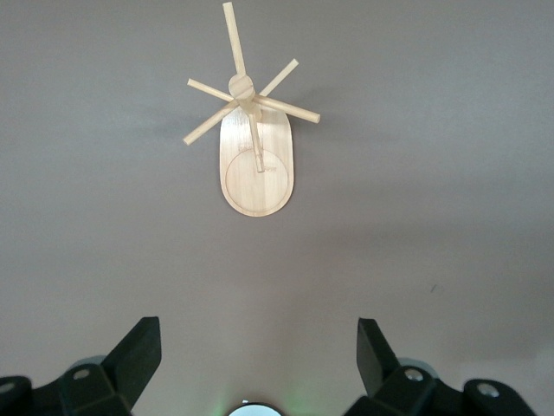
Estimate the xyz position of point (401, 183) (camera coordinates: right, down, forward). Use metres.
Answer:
(0.235, -0.055, 0.648)

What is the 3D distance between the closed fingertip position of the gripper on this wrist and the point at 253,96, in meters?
0.262

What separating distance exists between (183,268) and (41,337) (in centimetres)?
33.6

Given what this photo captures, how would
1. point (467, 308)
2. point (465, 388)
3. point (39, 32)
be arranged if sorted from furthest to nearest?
point (467, 308) → point (39, 32) → point (465, 388)

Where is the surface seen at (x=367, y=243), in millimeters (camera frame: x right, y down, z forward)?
(175, 62, 669)

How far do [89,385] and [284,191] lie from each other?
54.8cm

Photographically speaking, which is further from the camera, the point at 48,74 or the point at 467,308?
the point at 467,308

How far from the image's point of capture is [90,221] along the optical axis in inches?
25.48

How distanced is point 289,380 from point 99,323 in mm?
417

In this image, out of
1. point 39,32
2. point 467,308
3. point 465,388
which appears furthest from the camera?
point 467,308

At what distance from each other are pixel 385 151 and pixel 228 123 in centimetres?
29.8

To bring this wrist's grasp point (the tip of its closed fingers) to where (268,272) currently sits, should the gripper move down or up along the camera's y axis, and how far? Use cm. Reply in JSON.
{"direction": "down", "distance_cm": 6.0}

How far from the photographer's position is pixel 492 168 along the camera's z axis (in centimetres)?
64.7

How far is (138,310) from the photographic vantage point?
0.685 meters

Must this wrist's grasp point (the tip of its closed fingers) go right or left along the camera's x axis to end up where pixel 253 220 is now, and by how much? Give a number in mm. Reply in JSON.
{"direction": "left", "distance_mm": 41}

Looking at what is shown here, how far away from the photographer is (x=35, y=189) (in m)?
0.633

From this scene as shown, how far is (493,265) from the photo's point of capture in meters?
0.683

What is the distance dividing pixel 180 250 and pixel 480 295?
62.5cm

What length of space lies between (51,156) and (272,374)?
2.036 ft

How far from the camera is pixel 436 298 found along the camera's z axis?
694mm

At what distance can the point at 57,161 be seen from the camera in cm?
62.4

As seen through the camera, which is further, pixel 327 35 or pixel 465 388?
pixel 327 35

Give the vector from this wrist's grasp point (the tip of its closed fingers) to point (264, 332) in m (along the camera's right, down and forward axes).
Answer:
(-0.022, 0.190, 0.536)

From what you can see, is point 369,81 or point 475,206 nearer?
point 369,81

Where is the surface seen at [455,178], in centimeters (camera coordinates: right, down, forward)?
(34.3, -6.4, 64.9)

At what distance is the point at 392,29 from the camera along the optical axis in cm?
59.7

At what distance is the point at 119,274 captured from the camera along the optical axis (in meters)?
0.669
